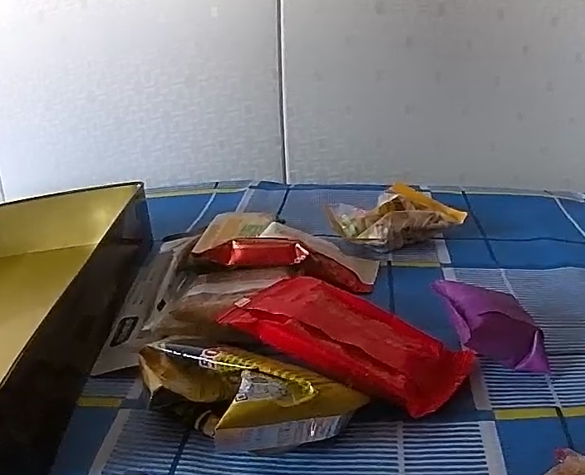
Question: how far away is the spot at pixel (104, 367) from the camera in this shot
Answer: 0.268 meters

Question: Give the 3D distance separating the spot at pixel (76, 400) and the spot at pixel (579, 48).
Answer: 0.572 meters

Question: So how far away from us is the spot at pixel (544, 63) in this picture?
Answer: 0.493 meters

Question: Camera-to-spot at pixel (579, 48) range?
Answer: 0.479 meters

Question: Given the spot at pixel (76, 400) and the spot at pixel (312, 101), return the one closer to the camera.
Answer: the spot at pixel (76, 400)

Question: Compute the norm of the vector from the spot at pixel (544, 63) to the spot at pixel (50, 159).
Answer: 0.596 meters

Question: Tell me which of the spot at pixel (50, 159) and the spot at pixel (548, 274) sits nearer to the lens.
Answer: the spot at pixel (548, 274)

